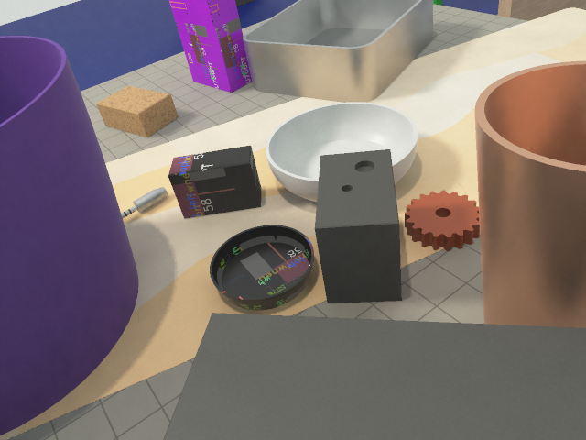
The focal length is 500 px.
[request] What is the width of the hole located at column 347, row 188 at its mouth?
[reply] 5 millimetres
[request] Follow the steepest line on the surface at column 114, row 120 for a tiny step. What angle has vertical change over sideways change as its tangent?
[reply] 90 degrees
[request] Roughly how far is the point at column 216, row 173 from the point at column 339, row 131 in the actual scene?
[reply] 108 millimetres
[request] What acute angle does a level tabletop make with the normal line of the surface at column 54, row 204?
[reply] 5 degrees
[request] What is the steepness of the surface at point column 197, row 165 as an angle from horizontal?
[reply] 1 degree
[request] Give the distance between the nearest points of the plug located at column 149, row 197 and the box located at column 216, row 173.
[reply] 16 millimetres
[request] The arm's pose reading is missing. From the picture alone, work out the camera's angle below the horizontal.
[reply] 38 degrees
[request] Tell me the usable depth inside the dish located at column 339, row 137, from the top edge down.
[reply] 24 millimetres
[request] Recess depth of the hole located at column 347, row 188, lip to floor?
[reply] 3 millimetres
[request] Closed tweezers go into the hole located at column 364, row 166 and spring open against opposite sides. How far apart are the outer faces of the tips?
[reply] 10 millimetres
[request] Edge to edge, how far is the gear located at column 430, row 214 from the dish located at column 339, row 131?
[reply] 17 millimetres
